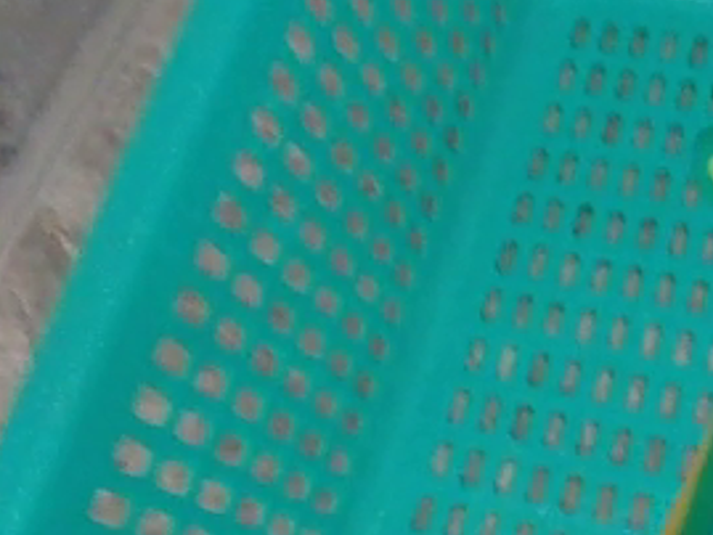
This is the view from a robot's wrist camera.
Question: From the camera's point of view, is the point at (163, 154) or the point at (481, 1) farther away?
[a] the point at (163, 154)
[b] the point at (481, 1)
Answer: [b] the point at (481, 1)

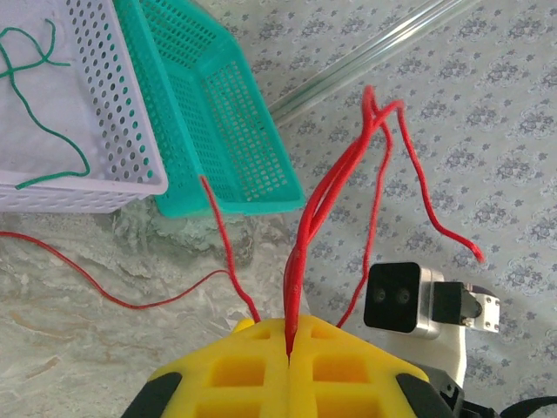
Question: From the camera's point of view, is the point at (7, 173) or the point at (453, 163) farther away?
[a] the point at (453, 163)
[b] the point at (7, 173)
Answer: [a] the point at (453, 163)

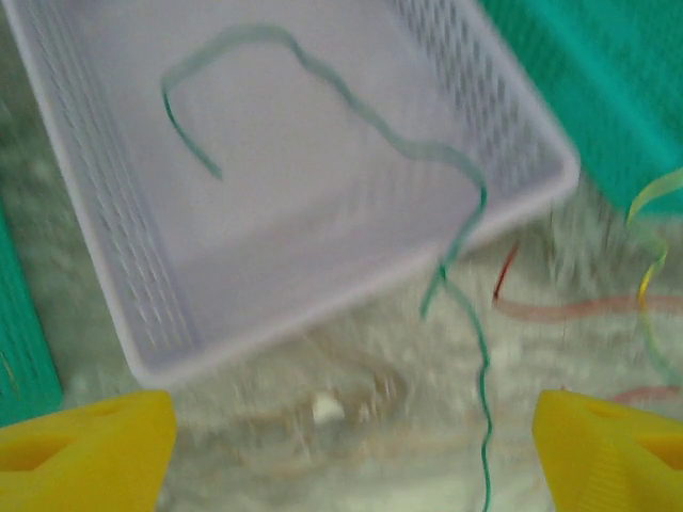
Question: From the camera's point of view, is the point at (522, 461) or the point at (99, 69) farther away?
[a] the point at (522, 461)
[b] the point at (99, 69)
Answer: [b] the point at (99, 69)

